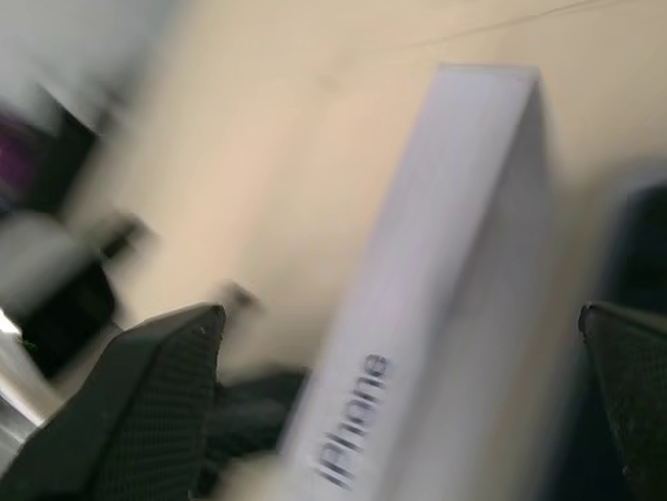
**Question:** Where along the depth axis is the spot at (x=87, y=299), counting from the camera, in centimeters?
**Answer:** 19.5 cm

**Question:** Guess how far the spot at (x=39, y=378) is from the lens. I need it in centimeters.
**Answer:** 18.5 cm

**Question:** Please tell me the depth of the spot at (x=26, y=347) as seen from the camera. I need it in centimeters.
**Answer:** 18.0 cm

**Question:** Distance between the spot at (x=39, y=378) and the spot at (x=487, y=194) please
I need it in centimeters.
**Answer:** 15.9 cm

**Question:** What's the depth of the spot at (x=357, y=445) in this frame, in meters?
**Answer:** 0.119 m

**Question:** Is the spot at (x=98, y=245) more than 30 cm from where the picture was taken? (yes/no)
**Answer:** no

